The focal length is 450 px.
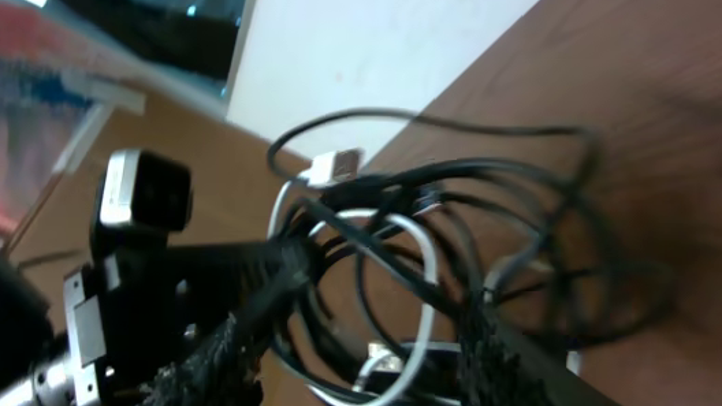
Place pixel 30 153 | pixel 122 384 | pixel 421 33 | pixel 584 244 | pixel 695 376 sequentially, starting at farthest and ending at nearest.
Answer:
pixel 30 153 > pixel 421 33 > pixel 584 244 > pixel 695 376 > pixel 122 384

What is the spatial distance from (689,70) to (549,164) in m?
0.13

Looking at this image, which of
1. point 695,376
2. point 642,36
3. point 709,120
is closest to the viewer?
point 695,376

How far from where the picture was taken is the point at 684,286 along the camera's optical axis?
24.6 cm

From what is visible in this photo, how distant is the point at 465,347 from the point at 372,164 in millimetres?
914

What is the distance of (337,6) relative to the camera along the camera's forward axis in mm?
675

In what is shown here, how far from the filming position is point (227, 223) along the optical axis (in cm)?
100.8

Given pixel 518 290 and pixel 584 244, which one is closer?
pixel 584 244

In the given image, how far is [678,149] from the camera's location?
285mm

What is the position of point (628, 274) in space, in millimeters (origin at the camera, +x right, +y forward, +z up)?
(165, 280, -44)

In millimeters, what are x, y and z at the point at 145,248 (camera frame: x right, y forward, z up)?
(-116, 234, -24)

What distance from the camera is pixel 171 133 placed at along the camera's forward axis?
40.23 inches

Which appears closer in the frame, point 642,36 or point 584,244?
point 584,244

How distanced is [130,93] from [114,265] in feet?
3.19

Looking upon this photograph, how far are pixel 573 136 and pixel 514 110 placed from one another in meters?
0.13

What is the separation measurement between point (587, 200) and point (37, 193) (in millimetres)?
997

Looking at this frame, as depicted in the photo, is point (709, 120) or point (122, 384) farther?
point (709, 120)

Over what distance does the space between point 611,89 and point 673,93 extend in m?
0.06

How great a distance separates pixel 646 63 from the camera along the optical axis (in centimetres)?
34.4

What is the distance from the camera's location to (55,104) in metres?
0.94

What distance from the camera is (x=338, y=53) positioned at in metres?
0.77

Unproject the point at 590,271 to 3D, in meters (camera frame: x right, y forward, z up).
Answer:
(0.147, 0.292, -0.044)

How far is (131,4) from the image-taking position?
2.915 ft
